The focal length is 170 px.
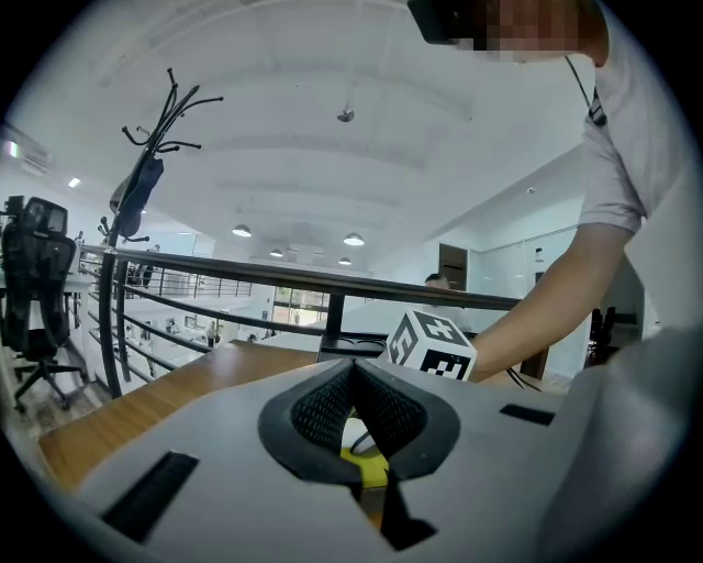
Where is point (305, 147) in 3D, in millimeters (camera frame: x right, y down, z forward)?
(-1016, -2920, 2970)

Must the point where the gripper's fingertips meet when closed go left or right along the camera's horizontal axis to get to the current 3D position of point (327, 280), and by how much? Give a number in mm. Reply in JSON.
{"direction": "left", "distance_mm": 102}

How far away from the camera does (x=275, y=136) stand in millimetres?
2625

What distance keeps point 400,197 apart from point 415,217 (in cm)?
81.8

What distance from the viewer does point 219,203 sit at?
4.476m

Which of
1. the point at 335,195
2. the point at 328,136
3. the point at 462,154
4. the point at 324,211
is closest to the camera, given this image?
the point at 462,154

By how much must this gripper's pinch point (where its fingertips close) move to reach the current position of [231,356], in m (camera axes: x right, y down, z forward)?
(-0.367, 0.168, 0.294)

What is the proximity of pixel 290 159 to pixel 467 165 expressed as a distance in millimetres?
3685

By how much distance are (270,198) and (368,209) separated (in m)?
3.073

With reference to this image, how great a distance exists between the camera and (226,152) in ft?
9.212

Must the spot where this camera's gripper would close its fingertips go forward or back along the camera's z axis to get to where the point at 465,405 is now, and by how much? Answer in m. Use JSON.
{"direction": "back", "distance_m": 0.060}

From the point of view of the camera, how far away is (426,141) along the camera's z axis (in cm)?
249.0

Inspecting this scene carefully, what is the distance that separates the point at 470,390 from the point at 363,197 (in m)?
5.037

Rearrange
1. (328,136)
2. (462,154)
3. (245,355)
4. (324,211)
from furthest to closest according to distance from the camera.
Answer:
1. (324,211)
2. (328,136)
3. (462,154)
4. (245,355)

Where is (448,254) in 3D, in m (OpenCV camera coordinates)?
(2.612, -0.750, 4.135)

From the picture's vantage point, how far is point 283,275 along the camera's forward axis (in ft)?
1.970

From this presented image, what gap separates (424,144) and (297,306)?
6425 millimetres

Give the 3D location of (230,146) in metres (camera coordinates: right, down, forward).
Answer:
(-2.842, -3.143, 2.686)

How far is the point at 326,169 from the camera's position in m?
3.576

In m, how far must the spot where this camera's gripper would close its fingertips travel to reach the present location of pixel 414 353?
0.055

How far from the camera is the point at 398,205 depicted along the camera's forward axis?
4.579 metres

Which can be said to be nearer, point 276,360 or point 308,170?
point 276,360

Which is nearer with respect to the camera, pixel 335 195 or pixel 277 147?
pixel 277 147

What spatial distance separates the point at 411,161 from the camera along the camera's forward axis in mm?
3064

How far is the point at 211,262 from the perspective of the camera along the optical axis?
1.871ft

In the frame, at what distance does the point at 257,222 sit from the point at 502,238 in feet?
26.302

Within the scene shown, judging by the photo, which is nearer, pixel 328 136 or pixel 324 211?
pixel 328 136
